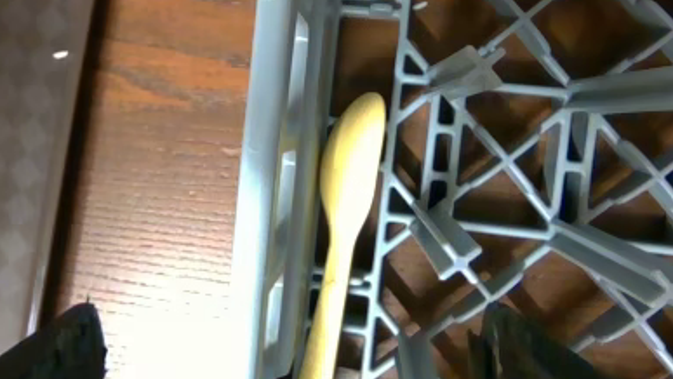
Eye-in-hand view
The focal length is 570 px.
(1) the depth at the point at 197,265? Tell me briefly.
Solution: The depth is 253 millimetres.
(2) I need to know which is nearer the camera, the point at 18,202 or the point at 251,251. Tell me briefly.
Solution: The point at 251,251 is nearer.
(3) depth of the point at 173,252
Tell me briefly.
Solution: Maybe 253 millimetres.
